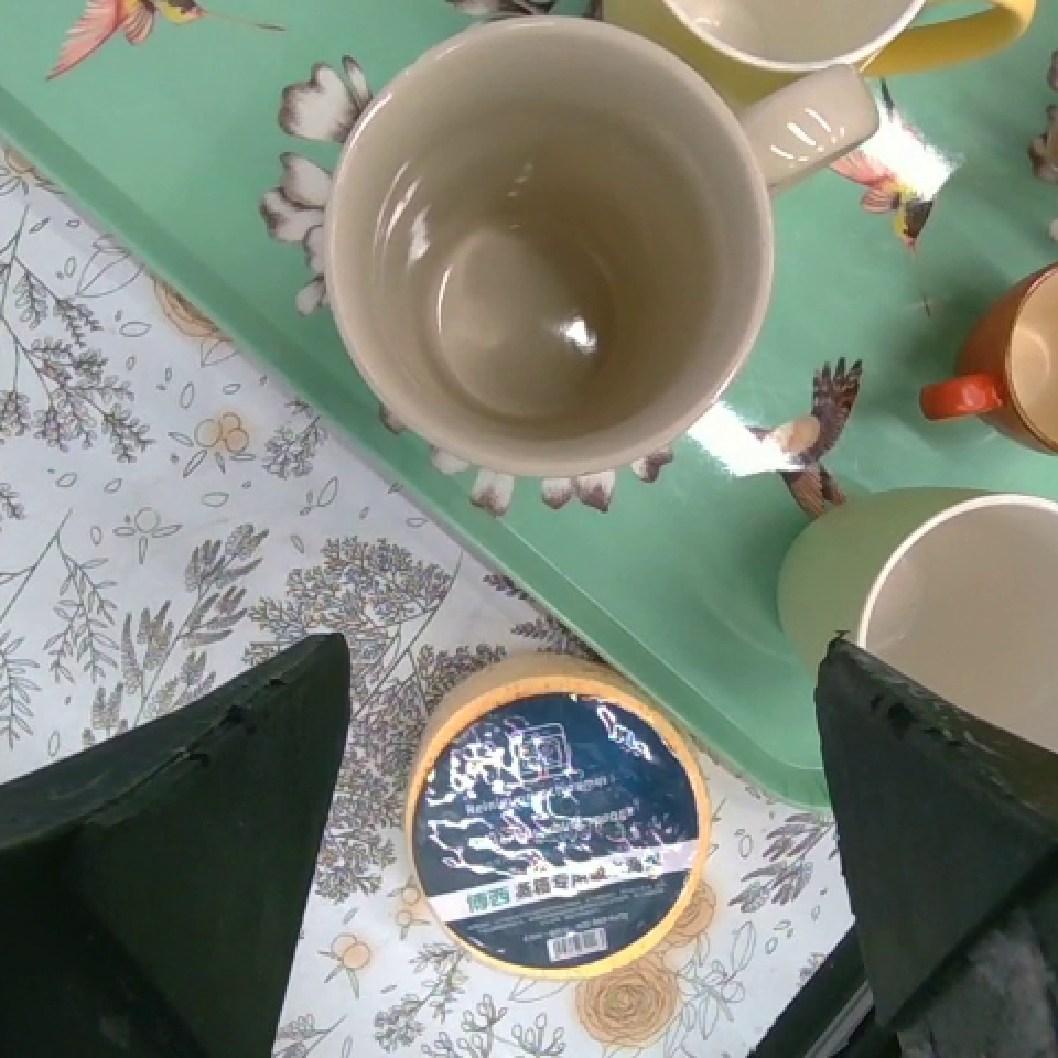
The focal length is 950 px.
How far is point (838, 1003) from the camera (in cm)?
37.4
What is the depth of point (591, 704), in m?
0.311
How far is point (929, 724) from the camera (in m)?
0.104
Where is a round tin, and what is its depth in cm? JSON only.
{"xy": [556, 827], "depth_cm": 31.2}
